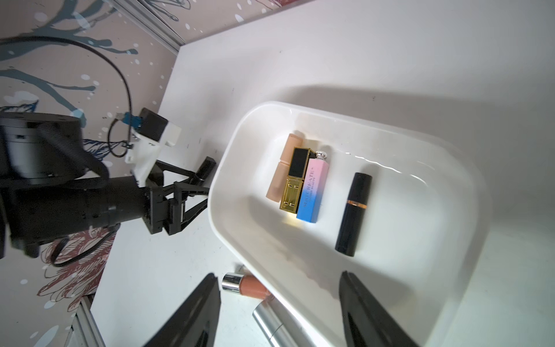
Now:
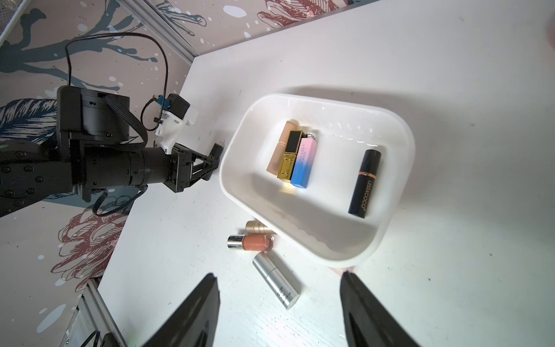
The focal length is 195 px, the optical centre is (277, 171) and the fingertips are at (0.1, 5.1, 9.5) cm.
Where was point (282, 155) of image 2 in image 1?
[285, 179]
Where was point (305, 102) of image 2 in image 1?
[310, 115]
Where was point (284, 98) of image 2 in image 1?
[284, 108]
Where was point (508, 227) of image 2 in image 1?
out of view
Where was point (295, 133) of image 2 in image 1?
[301, 152]
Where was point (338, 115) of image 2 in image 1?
[353, 132]
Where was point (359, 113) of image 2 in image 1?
[379, 134]
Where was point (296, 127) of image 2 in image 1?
[301, 141]
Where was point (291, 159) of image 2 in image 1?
[296, 186]
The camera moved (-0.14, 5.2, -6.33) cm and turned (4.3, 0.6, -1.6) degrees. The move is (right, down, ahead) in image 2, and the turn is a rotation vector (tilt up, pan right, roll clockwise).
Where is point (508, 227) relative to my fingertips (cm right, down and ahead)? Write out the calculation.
Same point in image 1: out of view, so can't triangulate
Depth by eye ≈ 17.8 cm
Right of the camera ≈ 21.2 cm
Down from the camera ≈ 4.8 cm
Offset = (right, down, depth) − fingertips = (21.2, 4.8, 17.8) − (0.1, 5.1, 9.5) = (21.1, -0.3, 8.3) cm
Between the fingers? no
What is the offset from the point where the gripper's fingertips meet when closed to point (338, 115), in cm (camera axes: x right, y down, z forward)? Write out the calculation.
Same point in image 1: (353, 132)
Lens distortion: small
Without the rotation = (353, 132) rotated by (-4.3, -0.6, 1.6) degrees = (351, 149)
Disparity in y = 149 − 115 = 34 px
Pixels from centre = 149 − 171 = -22 px
Depth = (focal length × move down − pixels from centre × move ahead) / disparity = (195 × 5.2 − (-22) × (-6.33)) / 34 = (1014 − 139.26) / 34 = 874.74 / 34 = 25.7 cm
Right of the camera ≈ 8.0 cm
Down from the camera ≈ -6.9 cm
Offset = (right, down, depth) − fingertips = (8.0, -6.9, 25.7) − (0.1, 5.1, 9.5) = (7.9, -12.0, 16.2) cm
Between the fingers? no
